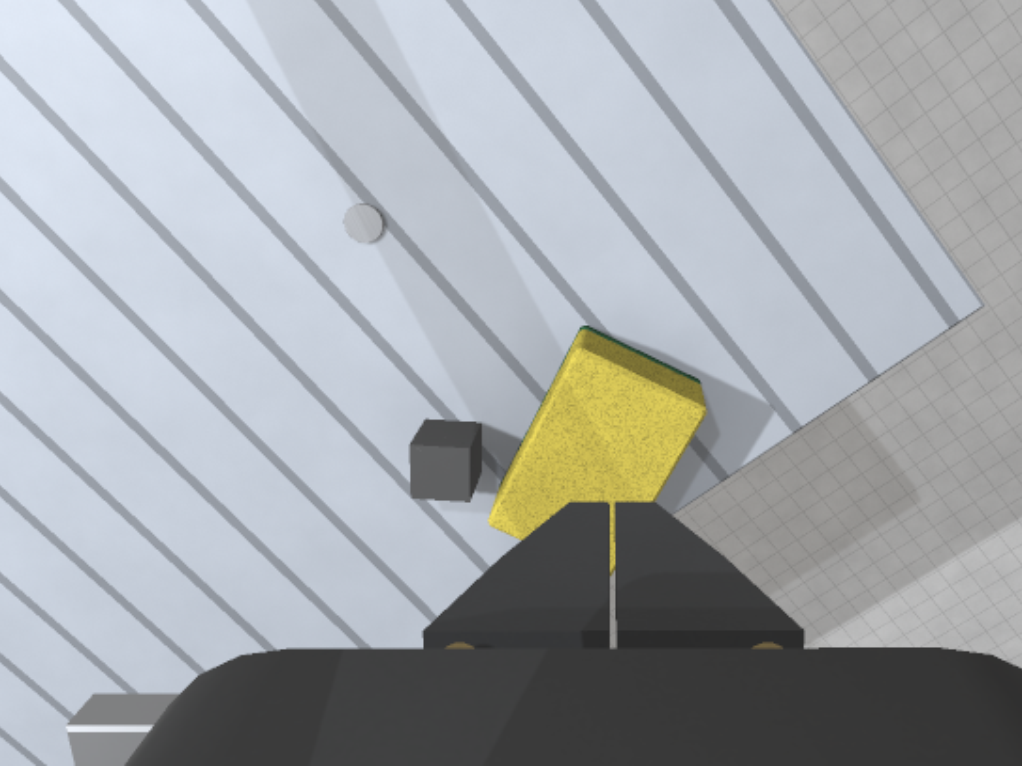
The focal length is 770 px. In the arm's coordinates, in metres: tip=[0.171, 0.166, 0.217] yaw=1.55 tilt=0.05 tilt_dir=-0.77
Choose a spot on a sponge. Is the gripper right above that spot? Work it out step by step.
Sponge: at (599, 435)
Spot straight below the gripper: (626, 246)
Gap right in the image: about -0.012 m
Gap up in the image: about -0.085 m
Image right, in the arm's axes = (cos(yaw), sin(yaw)) = (cos(1.55), sin(1.55)) = (0.021, 1.000)
Image up, in the arm's axes = (-sin(yaw), cos(yaw)) = (-1.000, 0.021)
Move = gap right * image right + gap up * image up = -0.012 * (0.021, 1.000) + (-0.085) * (-1.000, 0.021) = (0.085, -0.014) m
Target = tip + move = (0.171, 0.166) + (0.085, -0.014) = (0.256, 0.152) m
Distance to move = sqrt(0.085^2 + (-0.014)^2) = 0.086 m
Lined up (within 0.02 m)? 0.086 >= 0.02, so no
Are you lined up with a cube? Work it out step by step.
Cube: at (447, 460)
Spot straight below the gripper: (626, 246)
Gap right in the image: about -0.090 m
Gap up in the image: about -0.103 m
Image right, in the arm's axes = (cos(yaw), sin(yaw)) = (cos(1.55), sin(1.55)) = (0.021, 1.000)
Image up, in the arm's axes = (-sin(yaw), cos(yaw)) = (-1.000, 0.021)
Move = gap right * image right + gap up * image up = -0.090 * (0.021, 1.000) + (-0.103) * (-1.000, 0.021) = (0.101, -0.092) m
Target = tip + move = (0.171, 0.166) + (0.101, -0.092) = (0.272, 0.074) m
Distance to move = sqrt(0.101^2 + (-0.092)^2) = 0.137 m
Lined up (within 0.02 m)? 0.137 >= 0.02, so no
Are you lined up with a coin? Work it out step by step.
Coin: at (364, 223)
Spot straight below the gripper: (626, 246)
Gap right in the image: about -0.130 m
Gap up in the image: about 0.012 m
Image right, in the arm's axes = (cos(yaw), sin(yaw)) = (cos(1.55), sin(1.55)) = (0.021, 1.000)
Image up, in the arm's axes = (-sin(yaw), cos(yaw)) = (-1.000, 0.021)
Move = gap right * image right + gap up * image up = -0.130 * (0.021, 1.000) + 0.012 * (-1.000, 0.021) = (-0.015, -0.130) m
Target = tip + move = (0.171, 0.166) + (-0.015, -0.130) = (0.156, 0.036) m
Distance to move = sqrt((-0.015)^2 + (-0.130)^2) = 0.131 m
Lined up (within 0.02 m)? 0.131 >= 0.02, so no
